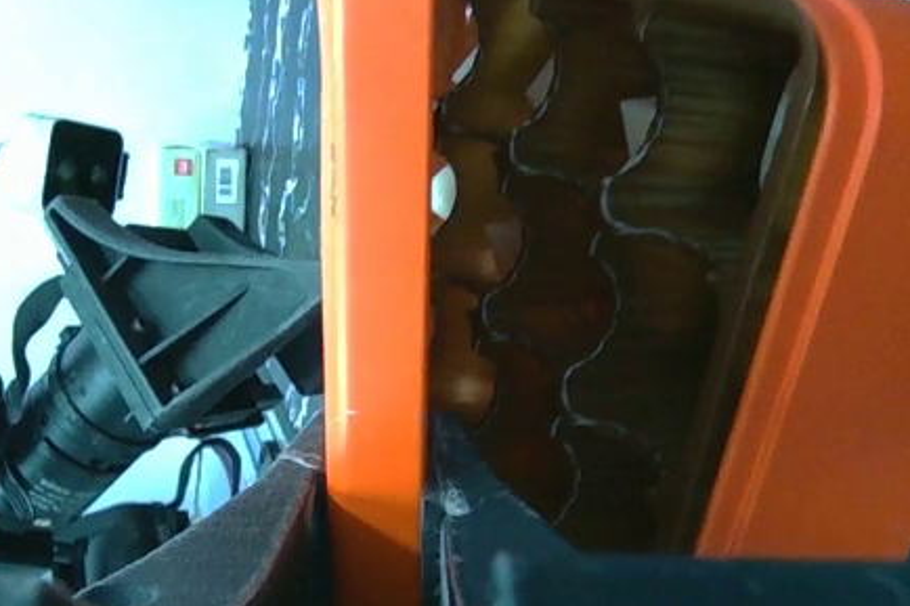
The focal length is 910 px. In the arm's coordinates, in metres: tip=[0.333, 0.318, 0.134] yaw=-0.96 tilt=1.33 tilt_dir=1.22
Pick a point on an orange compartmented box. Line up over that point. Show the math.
Orange compartmented box: pixel (741, 158)
Going straight down, the gripper lands at: (879, 407)
Error right in the image ≈ 0.006 m (as if seen from straight overhead; perspective puts the point's pixel left of the landing spot)
Error up in the image ≈ 0.050 m
Image right, in the arm's axes = (cos(yaw), sin(yaw)) = (cos(-0.96), sin(-0.96)) = (0.574, -0.819)
Image up, in the arm's axes = (-sin(yaw), cos(yaw)) = (0.819, 0.574)
Move = error right · image right + error up · image up = 0.006 · (0.574, -0.819) + 0.050 · (0.819, 0.574) = (0.044, 0.024) m
Target = tip + move = (0.333, 0.318) + (0.044, 0.024) = (0.377, 0.342) m
Length of the move = √(0.044² + 0.024²) = 0.050 m
Lined up before the move (within 0.02 m)? 0.050 ≥ 0.02, so no
